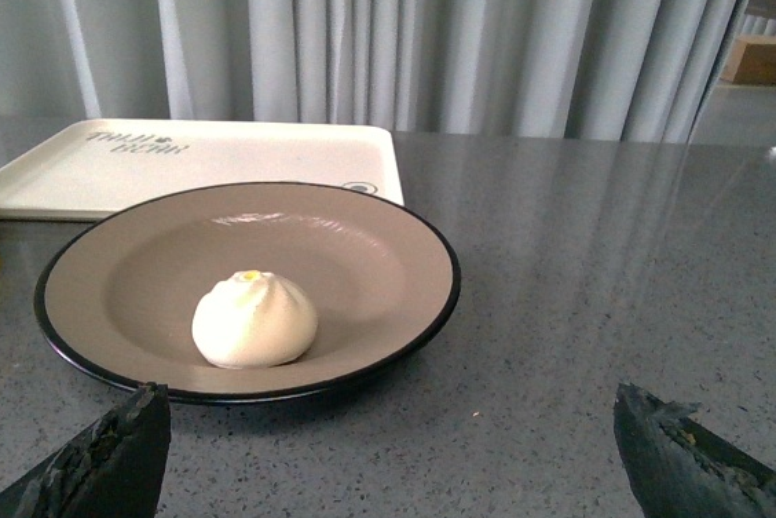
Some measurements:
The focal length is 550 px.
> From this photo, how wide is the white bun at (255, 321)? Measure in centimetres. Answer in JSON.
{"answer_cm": 5.6}
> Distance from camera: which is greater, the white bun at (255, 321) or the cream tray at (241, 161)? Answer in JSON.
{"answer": "cream tray"}
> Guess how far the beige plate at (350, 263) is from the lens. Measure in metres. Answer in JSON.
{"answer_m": 0.354}
